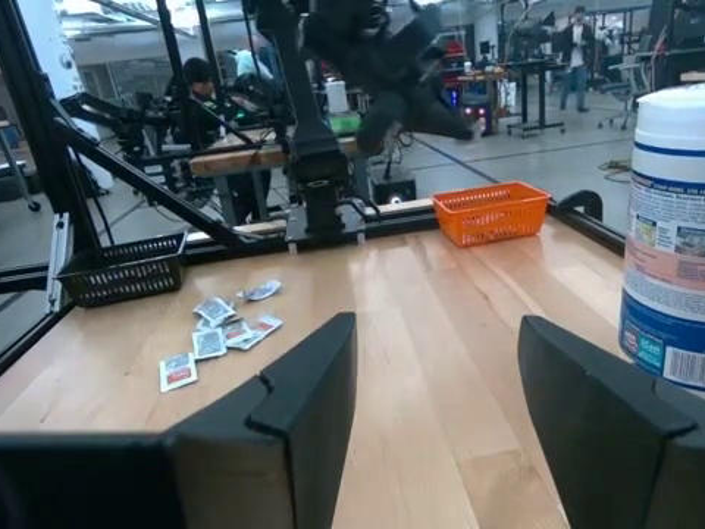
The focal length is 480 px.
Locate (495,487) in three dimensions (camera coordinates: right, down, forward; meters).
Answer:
(0.087, 0.135, 0.282)

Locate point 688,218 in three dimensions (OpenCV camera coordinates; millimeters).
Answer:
(209, -29, 280)

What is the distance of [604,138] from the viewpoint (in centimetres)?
373.0

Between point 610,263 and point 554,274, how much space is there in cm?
7.2

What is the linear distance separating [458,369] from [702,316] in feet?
0.602

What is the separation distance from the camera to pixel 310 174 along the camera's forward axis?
2.348 feet

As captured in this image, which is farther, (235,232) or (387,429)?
(235,232)

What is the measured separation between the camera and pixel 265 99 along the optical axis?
2.216m

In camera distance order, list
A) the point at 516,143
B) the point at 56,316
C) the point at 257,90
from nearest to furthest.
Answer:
the point at 56,316 → the point at 257,90 → the point at 516,143

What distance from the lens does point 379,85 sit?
49.2 centimetres

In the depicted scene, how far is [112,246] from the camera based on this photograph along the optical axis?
731mm

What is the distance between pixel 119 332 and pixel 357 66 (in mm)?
397

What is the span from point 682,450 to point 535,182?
301.0 centimetres

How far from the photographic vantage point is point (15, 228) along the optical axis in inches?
141.09

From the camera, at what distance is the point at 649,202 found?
299 mm

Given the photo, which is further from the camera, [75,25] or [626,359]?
[75,25]

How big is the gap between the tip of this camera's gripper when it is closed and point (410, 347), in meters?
0.344

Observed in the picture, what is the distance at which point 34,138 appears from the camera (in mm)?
647

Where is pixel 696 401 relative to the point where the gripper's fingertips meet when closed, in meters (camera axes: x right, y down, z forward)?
(0.029, 0.000, -0.045)

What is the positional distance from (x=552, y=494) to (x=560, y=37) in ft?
15.697

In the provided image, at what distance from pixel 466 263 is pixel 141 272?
1.394ft

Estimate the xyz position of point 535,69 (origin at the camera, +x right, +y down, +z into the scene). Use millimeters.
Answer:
(1621, -1726, 4106)

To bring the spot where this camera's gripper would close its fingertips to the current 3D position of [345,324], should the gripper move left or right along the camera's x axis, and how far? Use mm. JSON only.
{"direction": "left", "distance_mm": 21}

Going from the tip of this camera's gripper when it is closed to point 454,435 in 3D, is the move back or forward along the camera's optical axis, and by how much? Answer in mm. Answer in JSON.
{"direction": "forward", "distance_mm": 221}

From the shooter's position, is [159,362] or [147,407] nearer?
[147,407]

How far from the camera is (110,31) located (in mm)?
4903

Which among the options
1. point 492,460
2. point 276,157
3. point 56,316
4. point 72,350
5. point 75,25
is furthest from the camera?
point 75,25
